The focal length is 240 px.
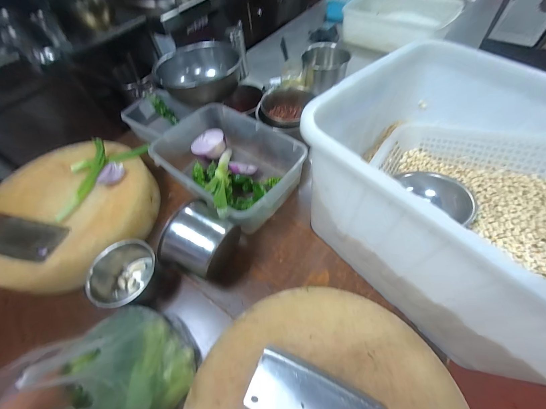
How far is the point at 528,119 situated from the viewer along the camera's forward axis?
0.406 meters

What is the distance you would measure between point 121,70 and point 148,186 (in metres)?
1.208

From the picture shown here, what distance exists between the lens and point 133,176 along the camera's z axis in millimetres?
620

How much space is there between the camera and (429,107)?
20.69 inches

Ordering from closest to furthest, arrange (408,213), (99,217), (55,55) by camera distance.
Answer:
1. (408,213)
2. (99,217)
3. (55,55)

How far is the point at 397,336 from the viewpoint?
15.28 inches

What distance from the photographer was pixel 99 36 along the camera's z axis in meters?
1.195

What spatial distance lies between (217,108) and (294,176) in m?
0.330

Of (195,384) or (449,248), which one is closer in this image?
(449,248)

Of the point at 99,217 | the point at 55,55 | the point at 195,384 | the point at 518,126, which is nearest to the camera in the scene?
the point at 195,384

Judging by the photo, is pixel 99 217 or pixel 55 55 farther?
pixel 55 55

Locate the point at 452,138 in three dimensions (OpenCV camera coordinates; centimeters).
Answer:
(36.9, -13.7, 49.6)

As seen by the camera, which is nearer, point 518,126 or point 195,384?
point 195,384

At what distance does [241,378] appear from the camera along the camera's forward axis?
1.228 feet

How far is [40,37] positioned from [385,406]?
1762 millimetres

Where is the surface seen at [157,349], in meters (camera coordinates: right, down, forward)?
(-0.202, 0.254, 0.422)

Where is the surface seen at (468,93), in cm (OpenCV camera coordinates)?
(37.3, -21.2, 46.0)

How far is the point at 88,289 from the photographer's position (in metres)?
0.469

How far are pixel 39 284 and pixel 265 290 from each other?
45.6 cm

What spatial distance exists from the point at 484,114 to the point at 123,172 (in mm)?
794

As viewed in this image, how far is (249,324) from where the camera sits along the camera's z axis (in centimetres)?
41.3

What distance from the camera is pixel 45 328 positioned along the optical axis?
531 millimetres

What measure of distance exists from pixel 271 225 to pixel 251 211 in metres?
0.121
